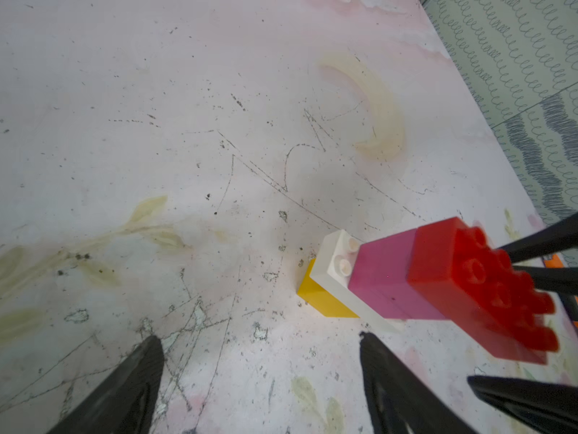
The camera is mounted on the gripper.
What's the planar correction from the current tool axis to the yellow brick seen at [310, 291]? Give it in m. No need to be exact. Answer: 0.04 m to the right; 0.04 m down.
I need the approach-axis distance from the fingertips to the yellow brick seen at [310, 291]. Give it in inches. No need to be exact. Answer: About 3 in.
